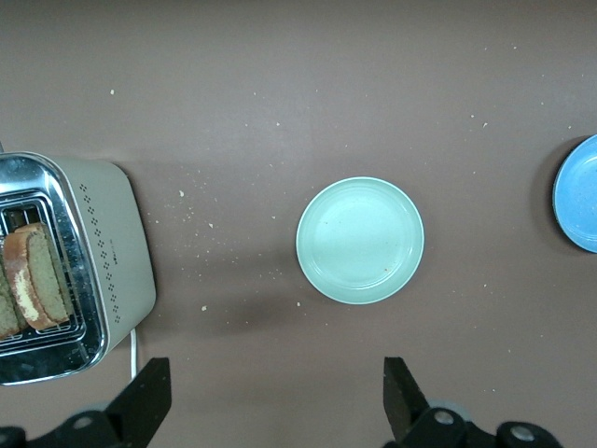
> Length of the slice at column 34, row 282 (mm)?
Approximately 99mm.
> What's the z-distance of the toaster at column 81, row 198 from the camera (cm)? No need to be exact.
Approximately 39cm.
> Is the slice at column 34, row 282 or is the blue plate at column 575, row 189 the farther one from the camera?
The blue plate.
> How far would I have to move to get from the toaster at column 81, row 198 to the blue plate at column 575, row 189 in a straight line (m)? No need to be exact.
Approximately 0.71m.
